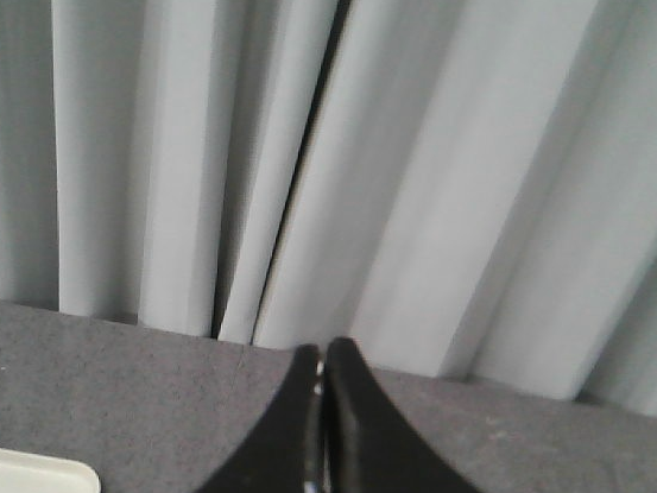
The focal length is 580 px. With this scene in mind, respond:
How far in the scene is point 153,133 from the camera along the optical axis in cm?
60.9

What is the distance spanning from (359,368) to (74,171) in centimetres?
59.1

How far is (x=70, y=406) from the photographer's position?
24.04 inches

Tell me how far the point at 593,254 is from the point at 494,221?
0.128 meters

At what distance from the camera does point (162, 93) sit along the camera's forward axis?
581 mm

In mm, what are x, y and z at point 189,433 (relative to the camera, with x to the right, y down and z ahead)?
(-143, 192, 611)

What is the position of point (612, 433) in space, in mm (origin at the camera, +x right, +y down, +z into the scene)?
(343, 225, 726)

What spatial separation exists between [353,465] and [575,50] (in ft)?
1.765

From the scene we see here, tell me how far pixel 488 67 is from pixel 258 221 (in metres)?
0.282

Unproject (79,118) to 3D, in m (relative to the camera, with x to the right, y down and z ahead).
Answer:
(-0.251, -0.129, 0.585)

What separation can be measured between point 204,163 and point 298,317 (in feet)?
0.753

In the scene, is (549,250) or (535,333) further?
(535,333)

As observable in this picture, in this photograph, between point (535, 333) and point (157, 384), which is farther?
point (535, 333)

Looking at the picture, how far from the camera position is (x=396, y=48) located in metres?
0.551

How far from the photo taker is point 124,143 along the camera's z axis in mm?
629

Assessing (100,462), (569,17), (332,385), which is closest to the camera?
(332,385)

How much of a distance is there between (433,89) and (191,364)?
0.409 m

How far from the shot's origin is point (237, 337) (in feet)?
2.398

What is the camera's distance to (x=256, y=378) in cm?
68.9

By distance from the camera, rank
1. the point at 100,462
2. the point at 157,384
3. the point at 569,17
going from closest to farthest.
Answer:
the point at 569,17 → the point at 100,462 → the point at 157,384

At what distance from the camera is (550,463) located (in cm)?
66.9

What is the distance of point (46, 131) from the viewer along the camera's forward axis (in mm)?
638

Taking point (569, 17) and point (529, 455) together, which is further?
point (529, 455)
